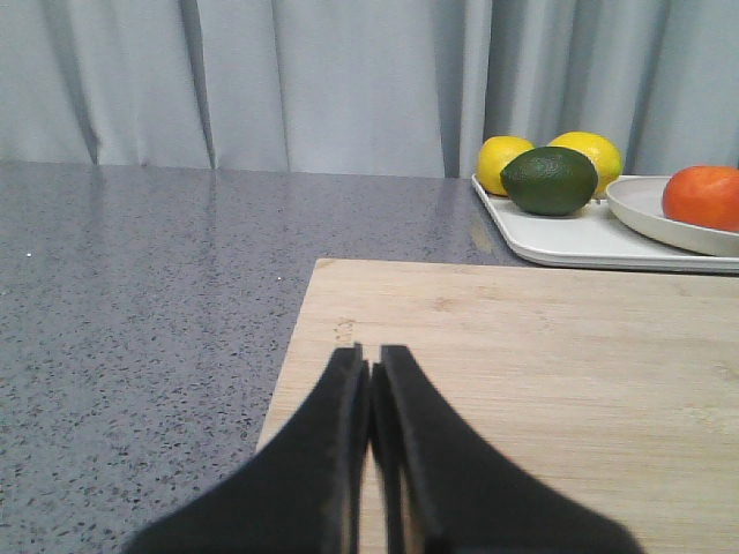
<question>Given point <708, 217> and point <297, 279>, return the one farther from the camera. Format: JSON</question>
<answer>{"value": "point <708, 217>"}</answer>
<question>Which one is deeper in the image, point <298, 342> or point <590, 239>? Format: JSON</question>
<answer>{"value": "point <590, 239>"}</answer>
<question>Tell me how far into the scene point <25, 309> sits, measured from the camera. Use cm. Format: JSON</question>
<answer>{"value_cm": 34.2}</answer>
<question>What is the distance between the camera and point <539, 496> (cm)? Format: JSON</question>
<answer>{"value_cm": 6.5}</answer>
<question>How far is point <590, 239> located from point <25, 309> (cm)? Format: JSON</question>
<answer>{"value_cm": 42.3}</answer>
<question>Depth of point <69, 362> from the viewer (cm)? Format: JSON</question>
<answer>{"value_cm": 29.0}</answer>
